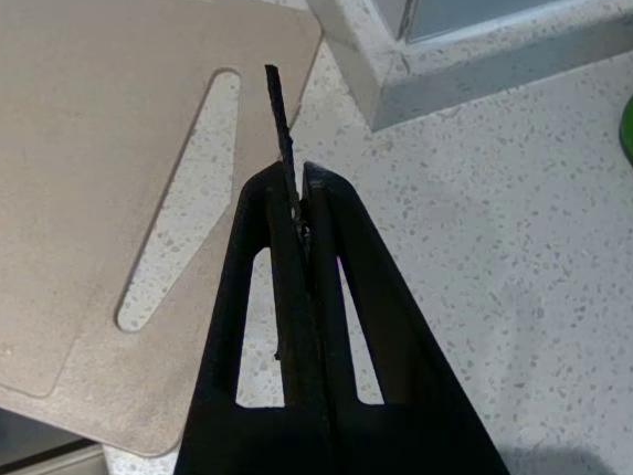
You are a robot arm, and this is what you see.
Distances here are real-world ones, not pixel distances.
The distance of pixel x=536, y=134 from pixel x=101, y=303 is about 9 inches.
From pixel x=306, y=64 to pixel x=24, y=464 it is 36 inches.
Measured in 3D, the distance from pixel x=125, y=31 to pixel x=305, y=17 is 4 inches.
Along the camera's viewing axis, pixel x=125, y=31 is 15 inches out.
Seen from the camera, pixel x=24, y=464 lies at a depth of 41 inches.
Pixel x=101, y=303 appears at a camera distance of 13 inches.
